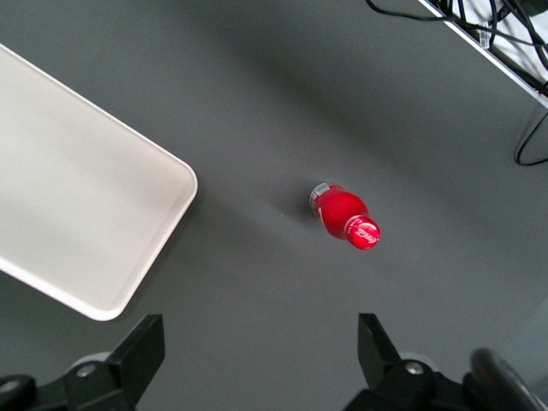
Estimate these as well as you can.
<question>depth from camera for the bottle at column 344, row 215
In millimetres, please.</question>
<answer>Approx. 339 millimetres.</answer>
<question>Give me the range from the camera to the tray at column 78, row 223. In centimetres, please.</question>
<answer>Approx. 45.4 centimetres.</answer>
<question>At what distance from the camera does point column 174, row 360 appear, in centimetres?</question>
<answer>Approx. 50.1 centimetres.</answer>
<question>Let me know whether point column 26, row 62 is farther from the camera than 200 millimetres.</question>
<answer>Yes.</answer>
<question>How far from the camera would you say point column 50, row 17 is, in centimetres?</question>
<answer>Approx. 40.6 centimetres.</answer>
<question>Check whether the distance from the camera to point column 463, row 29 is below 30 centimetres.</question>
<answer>No.</answer>
